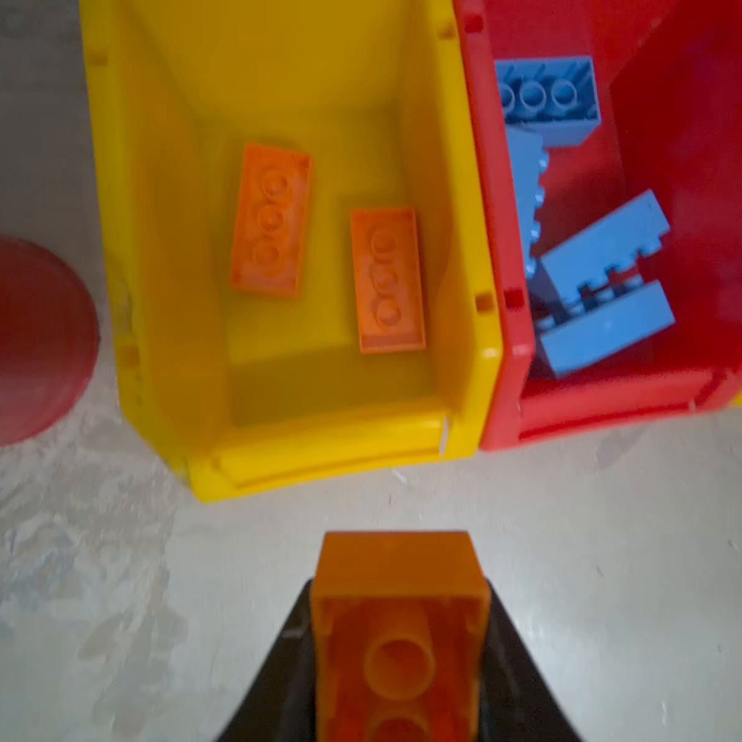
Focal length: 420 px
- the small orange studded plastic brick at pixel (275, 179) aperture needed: 3.2 centimeters
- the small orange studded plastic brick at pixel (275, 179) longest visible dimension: 6.5 centimeters
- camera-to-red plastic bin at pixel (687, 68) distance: 17.9 centimeters
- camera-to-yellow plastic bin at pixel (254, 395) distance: 20.3 centimeters
